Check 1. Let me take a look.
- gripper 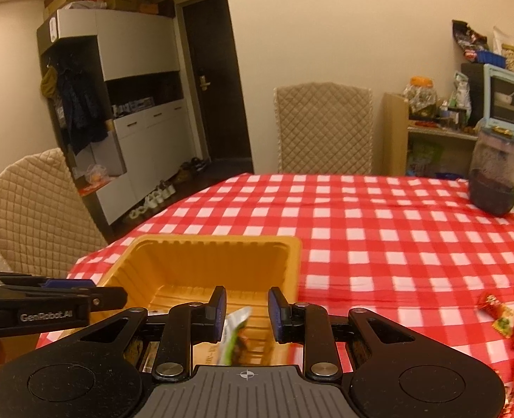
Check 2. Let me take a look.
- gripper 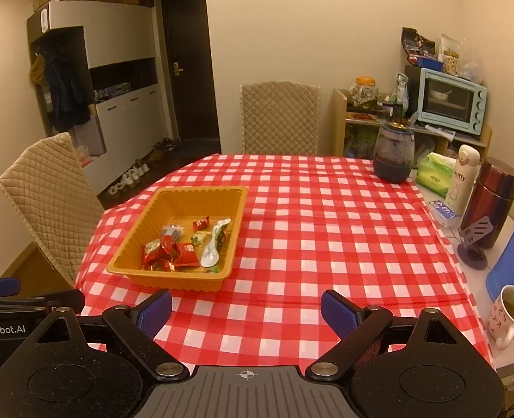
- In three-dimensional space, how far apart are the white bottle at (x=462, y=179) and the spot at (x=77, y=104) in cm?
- Roughly 265.4 centimeters in a straight line.
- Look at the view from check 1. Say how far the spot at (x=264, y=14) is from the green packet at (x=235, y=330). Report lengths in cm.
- The distance is about 144.5 centimeters.
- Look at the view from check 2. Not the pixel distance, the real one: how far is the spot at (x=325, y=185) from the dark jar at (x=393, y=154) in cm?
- Just about 23.2 centimeters.
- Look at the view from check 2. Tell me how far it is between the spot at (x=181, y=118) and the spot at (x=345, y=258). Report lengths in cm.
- About 343.5 centimeters.
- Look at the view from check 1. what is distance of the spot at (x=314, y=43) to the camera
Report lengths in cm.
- About 113.0 centimeters.
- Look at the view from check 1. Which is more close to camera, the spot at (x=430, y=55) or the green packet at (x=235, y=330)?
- Closer: the green packet at (x=235, y=330)
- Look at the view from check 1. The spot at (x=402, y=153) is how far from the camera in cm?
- The depth is 94.0 centimeters.
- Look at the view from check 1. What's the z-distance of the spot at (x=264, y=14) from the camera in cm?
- 111.4 centimeters or so.
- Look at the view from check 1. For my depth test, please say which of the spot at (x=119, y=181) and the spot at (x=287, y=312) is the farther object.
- The spot at (x=119, y=181) is further.
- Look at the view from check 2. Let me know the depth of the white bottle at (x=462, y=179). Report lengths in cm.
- Its depth is about 53.2 centimeters.
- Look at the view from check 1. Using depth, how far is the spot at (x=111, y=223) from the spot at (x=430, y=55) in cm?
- About 252.9 centimeters, straight-line.
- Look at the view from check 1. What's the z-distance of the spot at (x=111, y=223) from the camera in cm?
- Approximately 199.9 centimeters.
